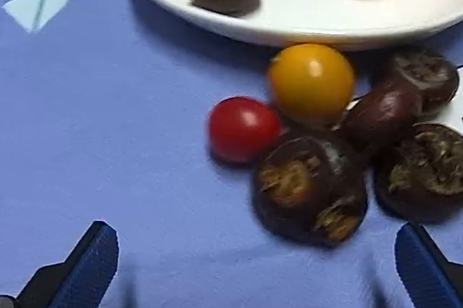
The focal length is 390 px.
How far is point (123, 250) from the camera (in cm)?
14.8
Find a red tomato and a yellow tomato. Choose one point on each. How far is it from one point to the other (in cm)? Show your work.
Red tomato: at (245, 128), depth ≈ 15.5 cm
Yellow tomato: at (309, 76), depth ≈ 16.0 cm
Gap in the image plane ≈ 3.4 cm
Depth gap = 16.0 - 15.5 = 0.5 cm
Distance = √(gap in the image plane² + depth gap²) = √(3.4² + 0.5²) = 3.4 cm
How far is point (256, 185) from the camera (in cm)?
14.7
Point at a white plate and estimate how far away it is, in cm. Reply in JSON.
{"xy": [301, 1], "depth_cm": 22.9}
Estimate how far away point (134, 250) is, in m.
0.15
